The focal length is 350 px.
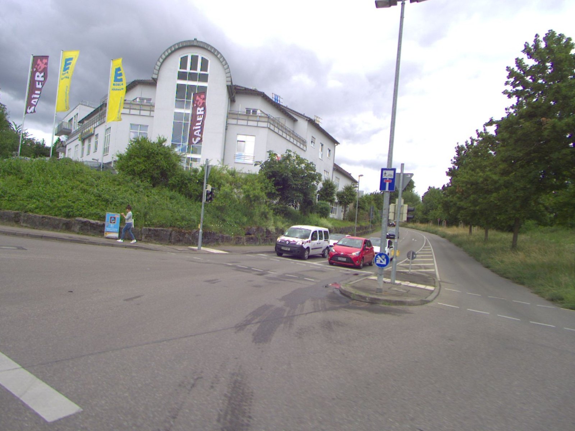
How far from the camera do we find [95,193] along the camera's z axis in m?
17.2

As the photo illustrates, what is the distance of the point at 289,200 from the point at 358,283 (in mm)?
21946

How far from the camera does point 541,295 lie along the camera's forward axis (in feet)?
50.8

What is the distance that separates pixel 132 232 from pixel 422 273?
14579 millimetres

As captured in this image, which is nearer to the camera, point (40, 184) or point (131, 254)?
point (131, 254)

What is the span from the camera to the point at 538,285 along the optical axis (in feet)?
55.6

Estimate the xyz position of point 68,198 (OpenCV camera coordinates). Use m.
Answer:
(-10.47, -0.78, 16.39)

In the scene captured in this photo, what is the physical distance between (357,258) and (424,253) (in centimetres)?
1849

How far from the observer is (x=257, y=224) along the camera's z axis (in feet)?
81.3

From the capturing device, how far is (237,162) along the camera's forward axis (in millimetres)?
37528

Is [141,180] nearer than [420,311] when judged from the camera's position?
No

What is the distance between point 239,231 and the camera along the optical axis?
73.5ft

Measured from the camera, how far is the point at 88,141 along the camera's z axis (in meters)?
46.2

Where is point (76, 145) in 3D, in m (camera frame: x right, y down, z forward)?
(-31.93, -10.13, 51.94)

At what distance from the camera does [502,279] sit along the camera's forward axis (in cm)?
2012

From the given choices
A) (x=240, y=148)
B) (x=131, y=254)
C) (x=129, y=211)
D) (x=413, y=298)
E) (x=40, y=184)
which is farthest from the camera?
(x=240, y=148)

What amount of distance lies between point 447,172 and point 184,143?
2963 cm

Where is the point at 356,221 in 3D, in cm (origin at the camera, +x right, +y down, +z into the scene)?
(881, 82, 4623)

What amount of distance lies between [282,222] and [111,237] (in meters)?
15.5

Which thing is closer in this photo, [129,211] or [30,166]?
[129,211]

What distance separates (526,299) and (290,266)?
9.03 metres

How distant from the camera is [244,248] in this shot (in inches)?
805

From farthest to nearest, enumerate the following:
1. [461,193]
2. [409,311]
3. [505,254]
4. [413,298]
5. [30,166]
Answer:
[461,193], [505,254], [30,166], [413,298], [409,311]
